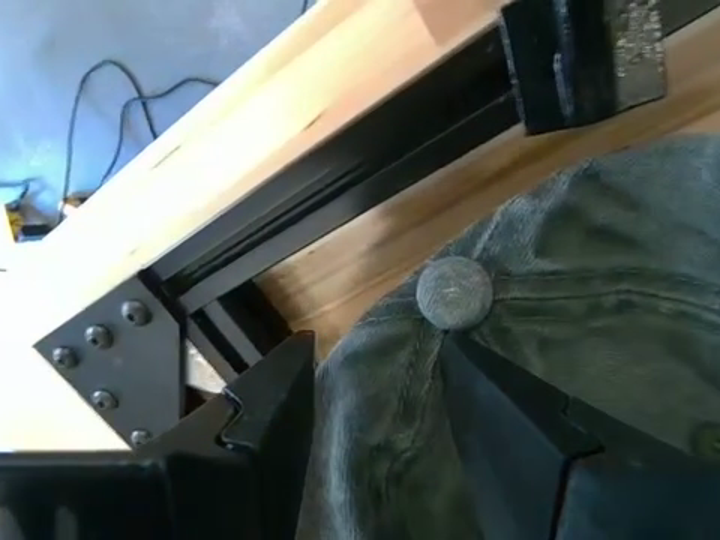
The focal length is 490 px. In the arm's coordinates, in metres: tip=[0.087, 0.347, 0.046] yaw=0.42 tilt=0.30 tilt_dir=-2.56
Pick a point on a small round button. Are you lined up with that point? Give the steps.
Small round button: pixel (453, 290)
Where the gripper would land: (390, 358)
Gap right in the picture: about 0.012 m
Gap up in the picture: about 0.017 m
Picture right, in the arm's axes = (cos(yaw), sin(yaw)) = (cos(0.42), sin(0.42)) = (0.913, 0.408)
Picture up, in the arm's axes = (-sin(yaw), cos(yaw)) = (-0.408, 0.913)
Move = gap right * picture right + gap up * picture up = 0.012 * (0.913, 0.408) + 0.017 * (-0.408, 0.913) = (0.004, 0.020) m
New position = tip + move = (0.087, 0.347) + (0.004, 0.020) = (0.091, 0.367) m
Distance to move = sqrt(0.004^2 + 0.020^2) = 0.02040 m
Lined up (within 0.02 m)? 0.02040 >= 0.02, so no
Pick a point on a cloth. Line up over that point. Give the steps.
Cloth: pixel (647, 294)
Where the gripper would land: (390, 358)
Gap right in the picture: about 0.052 m
Gap up in the picture: about 0.015 m
Picture right, in the arm's axes = (cos(yaw), sin(yaw)) = (cos(0.42), sin(0.42)) = (0.913, 0.408)
Picture up, in the arm's axes = (-sin(yaw), cos(yaw)) = (-0.408, 0.913)
Move = gap right * picture right + gap up * picture up = 0.052 * (0.913, 0.408) + 0.015 * (-0.408, 0.913) = (0.041, 0.035) m
New position = tip + move = (0.087, 0.347) + (0.041, 0.035) = (0.128, 0.382) m
Distance to move = sqrt(0.041^2 + 0.035^2) = 0.054 m
Already lined up (within 0.02 m)? 0.054 >= 0.02, so no
